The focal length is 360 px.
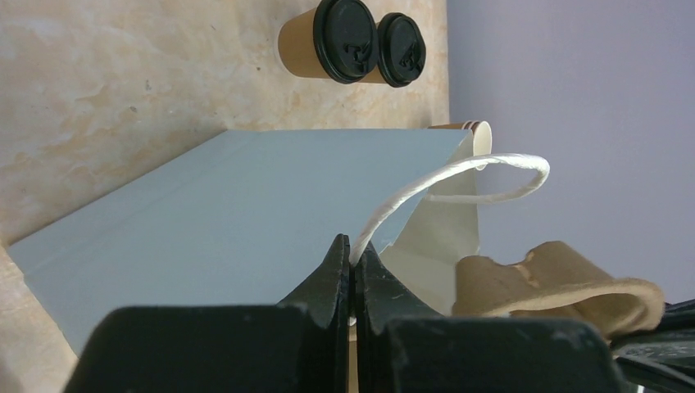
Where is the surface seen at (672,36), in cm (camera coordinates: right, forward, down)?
(51.3, 56.4, -25.8)

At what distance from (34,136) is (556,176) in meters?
0.819

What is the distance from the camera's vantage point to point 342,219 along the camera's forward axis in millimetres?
184

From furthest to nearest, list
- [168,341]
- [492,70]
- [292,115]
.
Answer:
[492,70] > [292,115] > [168,341]

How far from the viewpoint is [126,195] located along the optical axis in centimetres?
29.2

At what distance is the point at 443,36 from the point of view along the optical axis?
71.5 cm

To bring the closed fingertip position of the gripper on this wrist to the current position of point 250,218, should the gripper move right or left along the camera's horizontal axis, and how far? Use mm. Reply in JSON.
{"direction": "left", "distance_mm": 62}

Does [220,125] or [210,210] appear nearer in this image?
[210,210]

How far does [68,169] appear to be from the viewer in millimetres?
283

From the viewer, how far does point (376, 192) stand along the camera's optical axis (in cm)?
19.6

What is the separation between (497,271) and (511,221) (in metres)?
0.727

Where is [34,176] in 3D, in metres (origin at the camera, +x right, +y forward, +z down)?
(-0.244, 0.269, -0.015)

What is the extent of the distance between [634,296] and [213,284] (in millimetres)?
192

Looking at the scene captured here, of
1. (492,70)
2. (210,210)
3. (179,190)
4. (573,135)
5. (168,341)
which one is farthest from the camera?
(492,70)

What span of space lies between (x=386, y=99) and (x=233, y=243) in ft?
1.503

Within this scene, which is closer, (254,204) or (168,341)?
(168,341)

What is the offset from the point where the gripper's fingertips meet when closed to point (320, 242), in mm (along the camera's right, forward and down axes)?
(-16, 25, 3)

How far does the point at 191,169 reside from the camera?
0.305 metres

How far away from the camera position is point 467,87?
789 mm

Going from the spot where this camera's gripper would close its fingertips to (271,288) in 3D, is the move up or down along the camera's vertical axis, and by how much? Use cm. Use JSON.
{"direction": "down", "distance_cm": 2.2}

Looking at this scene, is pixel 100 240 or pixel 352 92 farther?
pixel 352 92

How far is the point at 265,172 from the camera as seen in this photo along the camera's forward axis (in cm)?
26.0

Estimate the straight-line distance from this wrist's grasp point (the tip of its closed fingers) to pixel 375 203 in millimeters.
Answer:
43

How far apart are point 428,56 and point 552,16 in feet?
0.792

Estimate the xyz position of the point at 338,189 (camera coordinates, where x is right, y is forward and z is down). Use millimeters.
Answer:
(-9, 211, -4)

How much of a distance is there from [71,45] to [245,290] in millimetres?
261

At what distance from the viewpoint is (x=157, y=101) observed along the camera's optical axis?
0.327 m
